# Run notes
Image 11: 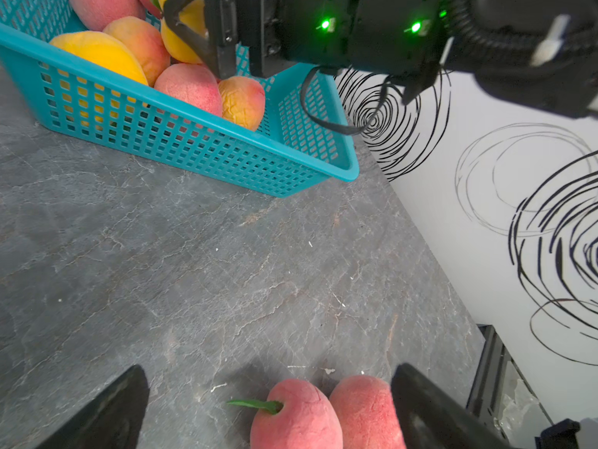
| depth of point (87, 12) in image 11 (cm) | 24.9 |
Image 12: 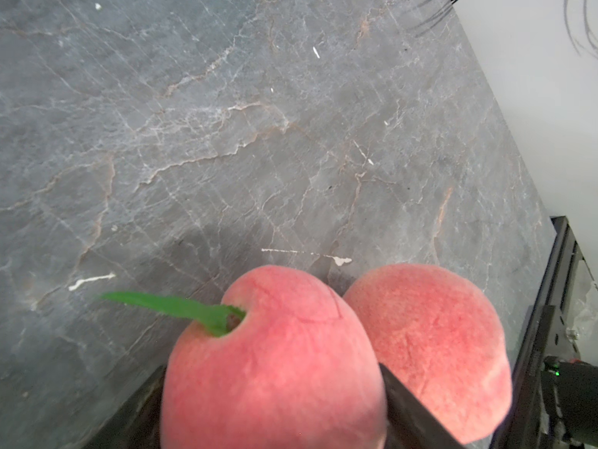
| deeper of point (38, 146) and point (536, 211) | point (536, 211) |
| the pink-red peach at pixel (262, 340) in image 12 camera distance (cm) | 6.7 |
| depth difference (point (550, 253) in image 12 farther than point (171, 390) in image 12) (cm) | 34.9 |
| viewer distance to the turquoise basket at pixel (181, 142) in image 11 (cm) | 23.8 |
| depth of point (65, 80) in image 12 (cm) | 10.2 |
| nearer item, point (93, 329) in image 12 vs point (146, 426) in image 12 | point (146, 426) in image 12 |
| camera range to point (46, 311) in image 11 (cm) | 16.6 |
